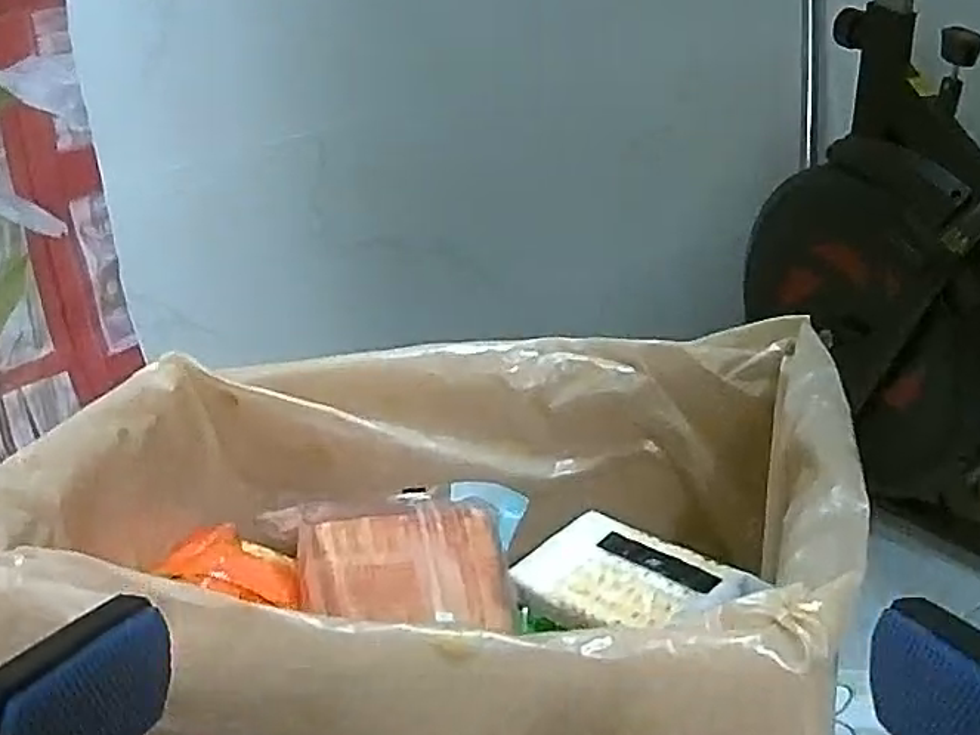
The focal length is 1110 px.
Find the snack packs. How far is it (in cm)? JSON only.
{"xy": [399, 565], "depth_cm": 40.7}
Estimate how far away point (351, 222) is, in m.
1.378
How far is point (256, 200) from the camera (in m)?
1.306
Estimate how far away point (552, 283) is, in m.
1.550
